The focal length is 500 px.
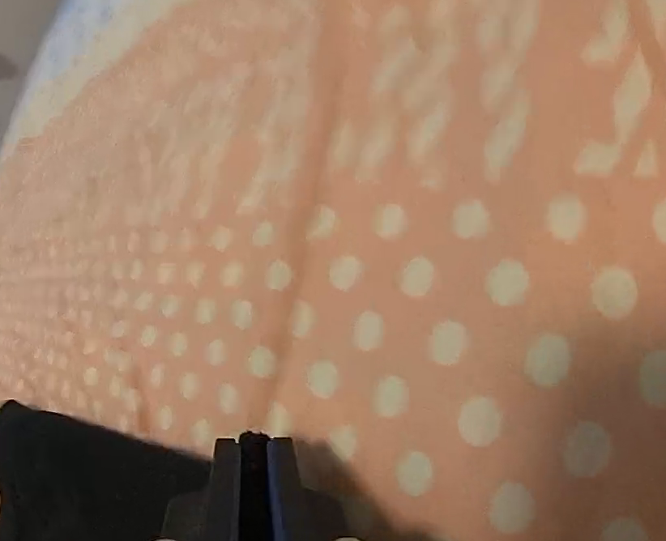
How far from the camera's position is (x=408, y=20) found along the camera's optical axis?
0.503 feet

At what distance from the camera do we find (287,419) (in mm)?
138

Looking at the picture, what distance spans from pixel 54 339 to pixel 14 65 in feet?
4.97

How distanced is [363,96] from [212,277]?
0.09m

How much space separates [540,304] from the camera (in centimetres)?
9.9

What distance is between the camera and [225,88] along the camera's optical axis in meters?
0.22

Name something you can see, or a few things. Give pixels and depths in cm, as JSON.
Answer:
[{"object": "pants", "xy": [78, 479], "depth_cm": 18.0}, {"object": "quilt", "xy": [484, 172], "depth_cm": 11.9}]

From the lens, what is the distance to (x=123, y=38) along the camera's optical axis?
34.5 cm

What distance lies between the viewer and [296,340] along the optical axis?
5.73 inches

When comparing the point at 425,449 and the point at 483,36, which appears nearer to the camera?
the point at 425,449

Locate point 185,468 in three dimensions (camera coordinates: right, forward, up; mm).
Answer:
(-49, 154, -67)

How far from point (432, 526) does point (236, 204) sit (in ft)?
0.45

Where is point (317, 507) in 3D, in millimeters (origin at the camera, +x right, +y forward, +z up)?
(-2, 96, -49)

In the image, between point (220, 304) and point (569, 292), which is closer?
point (569, 292)

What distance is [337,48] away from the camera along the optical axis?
0.17m

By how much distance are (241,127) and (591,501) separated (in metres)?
0.18

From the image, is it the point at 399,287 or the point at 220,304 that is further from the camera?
the point at 220,304

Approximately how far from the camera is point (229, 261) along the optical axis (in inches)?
7.27
